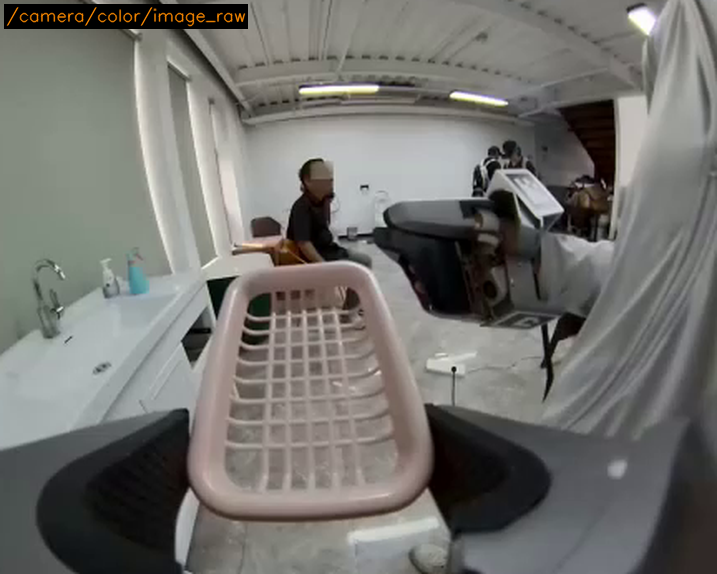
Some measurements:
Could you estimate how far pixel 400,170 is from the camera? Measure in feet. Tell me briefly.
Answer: The depth of pixel 400,170 is 15.3 feet.
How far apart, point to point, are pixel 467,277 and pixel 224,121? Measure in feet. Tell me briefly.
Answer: Between pixel 467,277 and pixel 224,121, the distance is 12.5 feet.
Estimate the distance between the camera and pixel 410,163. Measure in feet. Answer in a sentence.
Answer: The distance from the camera to pixel 410,163 comes out to 15.3 feet.
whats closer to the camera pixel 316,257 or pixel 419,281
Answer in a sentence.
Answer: Weighing pixel 316,257 against pixel 419,281 for camera distance, the nearer is pixel 419,281.
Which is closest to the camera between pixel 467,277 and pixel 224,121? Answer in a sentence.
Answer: Checking pixel 467,277 against pixel 224,121, the one with less depth is pixel 467,277.
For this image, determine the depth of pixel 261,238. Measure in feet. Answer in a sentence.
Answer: The estimated depth of pixel 261,238 from the camera is 9.5 feet.
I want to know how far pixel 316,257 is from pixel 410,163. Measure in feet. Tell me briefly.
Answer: As the crow flies, pixel 316,257 to pixel 410,163 is 12.8 feet.
